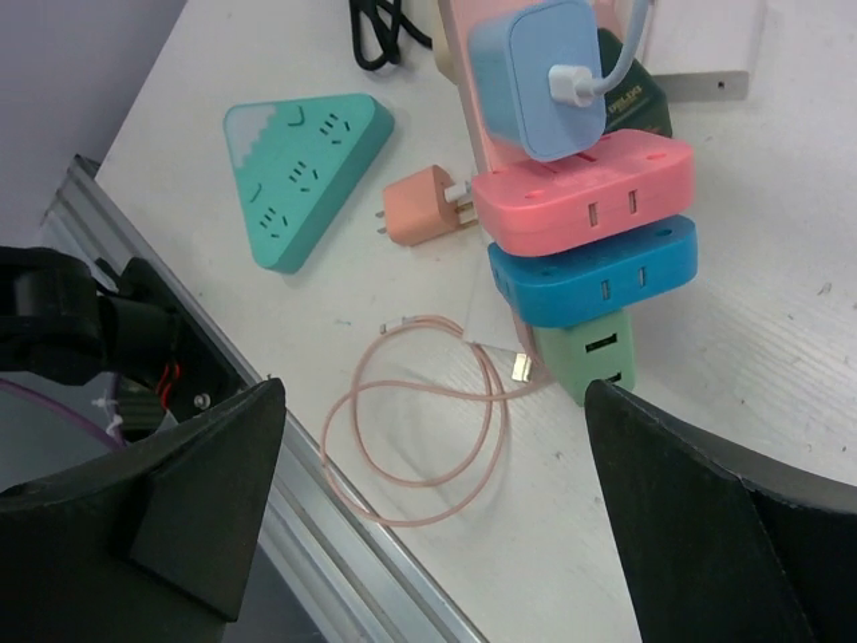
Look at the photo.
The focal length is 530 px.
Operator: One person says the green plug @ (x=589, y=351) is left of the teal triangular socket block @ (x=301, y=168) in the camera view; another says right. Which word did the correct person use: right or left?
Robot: Right
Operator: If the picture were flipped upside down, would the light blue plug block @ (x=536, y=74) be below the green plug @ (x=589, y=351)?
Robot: Yes
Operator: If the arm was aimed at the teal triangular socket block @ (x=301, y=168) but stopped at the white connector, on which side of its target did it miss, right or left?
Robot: Right
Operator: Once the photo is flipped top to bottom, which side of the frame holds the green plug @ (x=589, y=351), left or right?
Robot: Right
